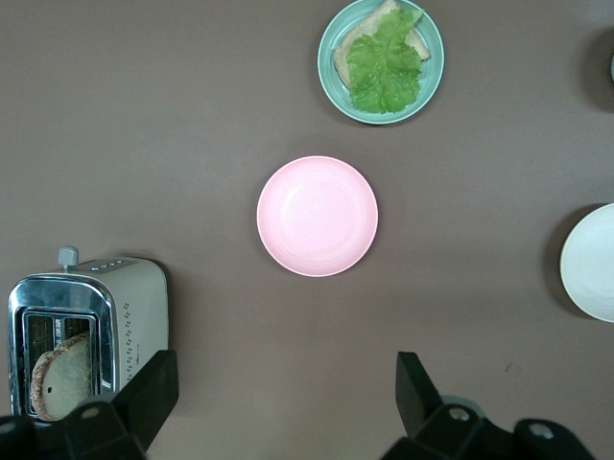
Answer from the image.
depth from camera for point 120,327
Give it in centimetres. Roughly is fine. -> 51
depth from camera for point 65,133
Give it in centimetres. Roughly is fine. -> 65
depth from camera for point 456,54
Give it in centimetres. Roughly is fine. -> 60
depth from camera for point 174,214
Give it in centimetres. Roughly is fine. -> 65
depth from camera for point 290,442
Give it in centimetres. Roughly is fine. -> 68
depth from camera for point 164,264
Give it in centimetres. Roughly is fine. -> 66
